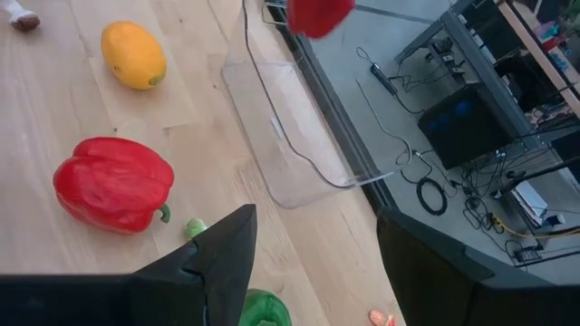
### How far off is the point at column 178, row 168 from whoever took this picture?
0.32 metres

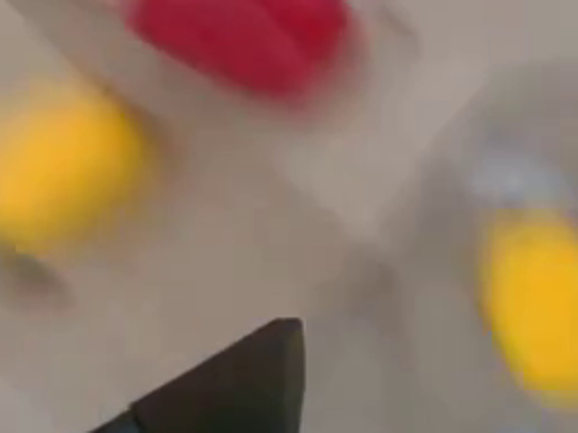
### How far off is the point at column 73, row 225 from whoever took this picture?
0.28 metres

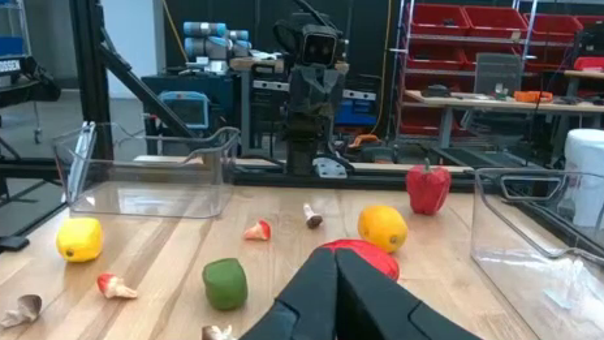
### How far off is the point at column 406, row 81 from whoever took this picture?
3.75 metres

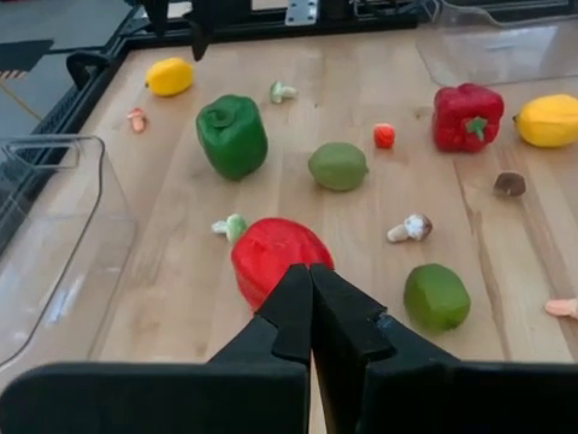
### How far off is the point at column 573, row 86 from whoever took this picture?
0.50 metres

